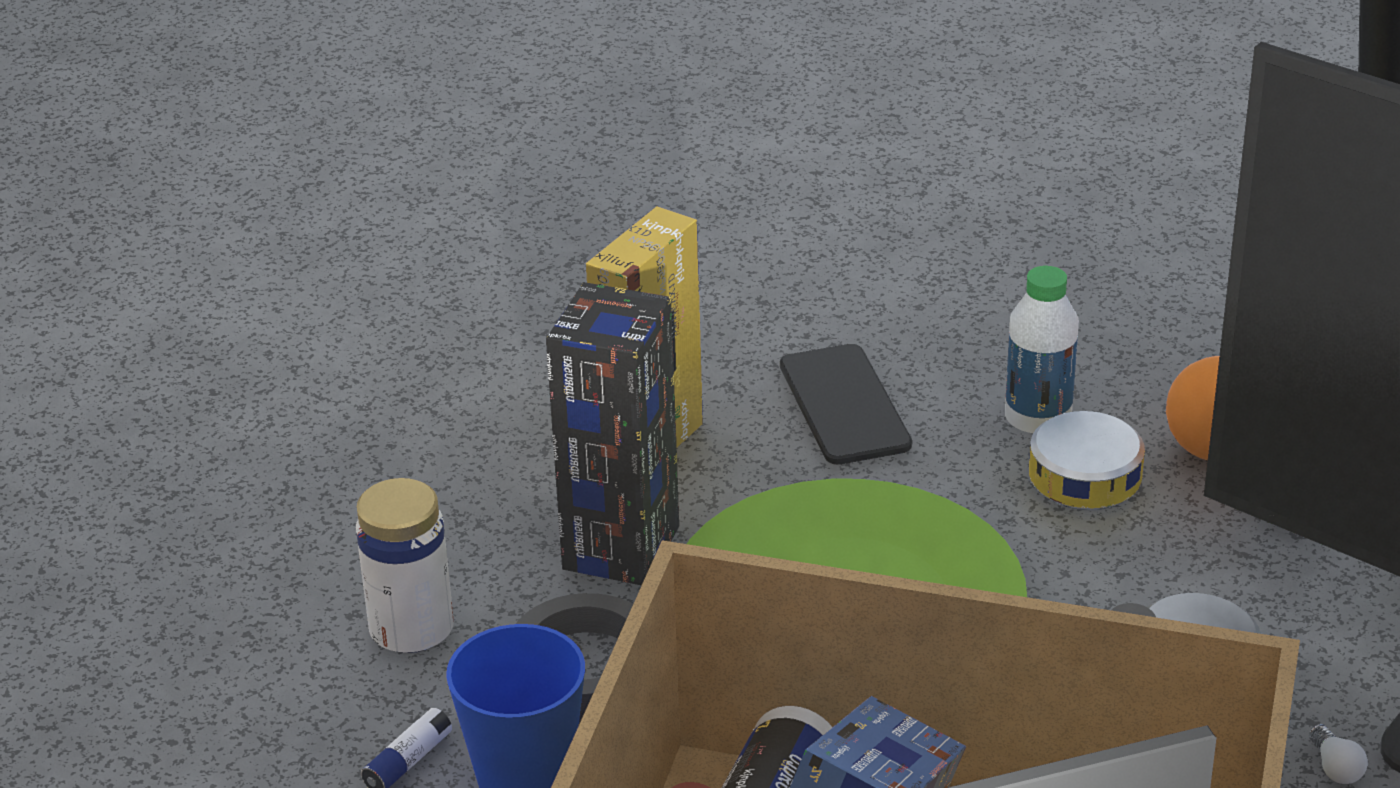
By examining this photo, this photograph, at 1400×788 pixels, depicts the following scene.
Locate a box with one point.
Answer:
(614, 430)

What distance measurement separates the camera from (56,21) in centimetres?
263.2

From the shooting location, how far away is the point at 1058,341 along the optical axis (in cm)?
199.2

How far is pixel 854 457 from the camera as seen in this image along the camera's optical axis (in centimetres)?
201.3

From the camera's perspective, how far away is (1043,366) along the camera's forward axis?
6.574 ft

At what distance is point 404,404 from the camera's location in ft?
6.865

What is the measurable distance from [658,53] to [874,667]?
1.017 metres

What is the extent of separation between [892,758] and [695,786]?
0.118 meters

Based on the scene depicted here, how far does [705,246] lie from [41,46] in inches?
29.84

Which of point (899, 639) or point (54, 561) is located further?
point (54, 561)

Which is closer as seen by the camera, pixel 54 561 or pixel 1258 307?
pixel 1258 307

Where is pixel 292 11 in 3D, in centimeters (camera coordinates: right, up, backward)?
(-40.8, 38.3, -263.7)

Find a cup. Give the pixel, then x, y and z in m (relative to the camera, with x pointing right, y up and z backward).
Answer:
[517, 686], at (-0.121, -0.194, -1.747)

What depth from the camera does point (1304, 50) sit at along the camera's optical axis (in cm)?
252.4

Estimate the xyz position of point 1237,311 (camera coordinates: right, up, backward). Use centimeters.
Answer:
(35.3, 5.4, -173.2)

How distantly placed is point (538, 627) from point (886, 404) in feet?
1.464

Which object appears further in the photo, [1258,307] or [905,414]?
[905,414]

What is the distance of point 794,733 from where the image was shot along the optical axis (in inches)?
65.19

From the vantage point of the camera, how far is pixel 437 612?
183.6 centimetres
